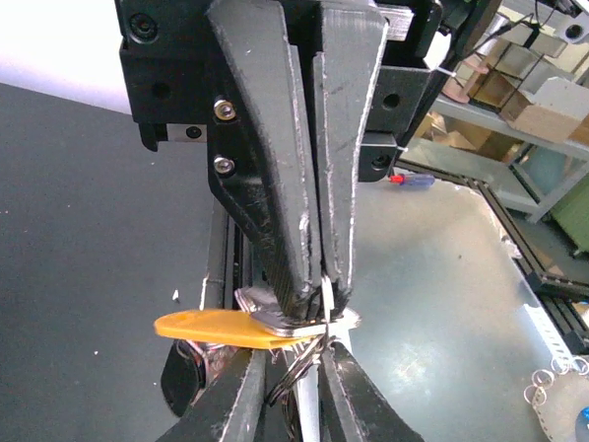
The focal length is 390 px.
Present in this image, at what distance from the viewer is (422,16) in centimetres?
12.9

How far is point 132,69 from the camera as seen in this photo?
116 mm

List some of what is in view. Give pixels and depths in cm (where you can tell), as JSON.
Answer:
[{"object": "thin wire keyring", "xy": [325, 293]}, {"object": "silvery key", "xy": [283, 329], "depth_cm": 8.2}]

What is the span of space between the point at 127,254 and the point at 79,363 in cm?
13.3

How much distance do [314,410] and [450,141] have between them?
10.295 feet

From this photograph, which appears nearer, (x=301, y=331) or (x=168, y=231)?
(x=301, y=331)

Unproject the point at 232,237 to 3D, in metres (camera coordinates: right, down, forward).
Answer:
(-0.081, 0.021, 0.507)

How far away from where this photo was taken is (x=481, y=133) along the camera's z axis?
308.5 centimetres

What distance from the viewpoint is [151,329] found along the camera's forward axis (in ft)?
1.247

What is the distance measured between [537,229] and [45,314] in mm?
3128

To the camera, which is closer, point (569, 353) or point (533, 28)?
point (569, 353)

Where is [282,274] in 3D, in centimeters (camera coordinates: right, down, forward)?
(-0.3, 1.2, 8.5)

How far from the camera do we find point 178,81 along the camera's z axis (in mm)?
122

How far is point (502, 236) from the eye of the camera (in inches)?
29.88

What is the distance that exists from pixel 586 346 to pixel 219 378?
2.242ft

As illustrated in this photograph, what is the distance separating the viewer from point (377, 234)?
0.622 metres

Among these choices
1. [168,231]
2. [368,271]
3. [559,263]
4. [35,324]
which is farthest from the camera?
[559,263]

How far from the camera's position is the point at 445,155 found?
2870 millimetres
